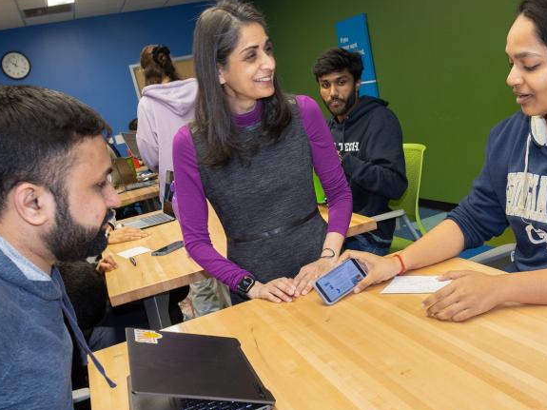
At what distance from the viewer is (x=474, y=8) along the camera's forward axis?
4905 millimetres

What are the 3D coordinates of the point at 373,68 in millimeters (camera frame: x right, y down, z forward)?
(1124, -1490, 6661)

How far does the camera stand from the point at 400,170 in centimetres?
289

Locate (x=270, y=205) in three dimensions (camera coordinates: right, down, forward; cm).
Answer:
(0, 1, 203)

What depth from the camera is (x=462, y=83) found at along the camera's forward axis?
524 cm

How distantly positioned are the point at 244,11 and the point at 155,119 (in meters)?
1.78

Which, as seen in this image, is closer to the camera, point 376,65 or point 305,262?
point 305,262

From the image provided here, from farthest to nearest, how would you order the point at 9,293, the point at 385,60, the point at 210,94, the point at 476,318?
the point at 385,60 > the point at 210,94 > the point at 476,318 > the point at 9,293

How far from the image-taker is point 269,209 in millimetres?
2033

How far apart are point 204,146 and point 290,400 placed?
105cm

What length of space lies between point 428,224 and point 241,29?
4048 mm

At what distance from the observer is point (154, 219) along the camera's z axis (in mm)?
3604

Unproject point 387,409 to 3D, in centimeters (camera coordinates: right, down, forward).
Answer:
(20, 35, 98)

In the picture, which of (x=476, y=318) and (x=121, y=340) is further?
(x=121, y=340)

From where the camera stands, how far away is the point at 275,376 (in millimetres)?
1202

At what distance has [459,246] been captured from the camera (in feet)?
5.62

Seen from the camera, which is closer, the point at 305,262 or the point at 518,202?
the point at 518,202

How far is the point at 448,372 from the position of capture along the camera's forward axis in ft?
3.44

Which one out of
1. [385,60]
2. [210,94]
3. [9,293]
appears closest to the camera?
[9,293]

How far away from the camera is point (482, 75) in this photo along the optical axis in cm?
496

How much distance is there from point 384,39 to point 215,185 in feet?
15.9

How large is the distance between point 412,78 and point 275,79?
4271mm

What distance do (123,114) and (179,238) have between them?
747 cm
